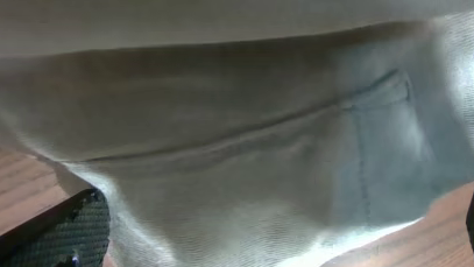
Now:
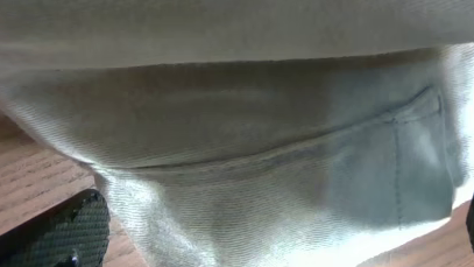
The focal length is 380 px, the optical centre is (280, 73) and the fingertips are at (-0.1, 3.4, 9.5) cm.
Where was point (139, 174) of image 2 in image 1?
[91, 166]
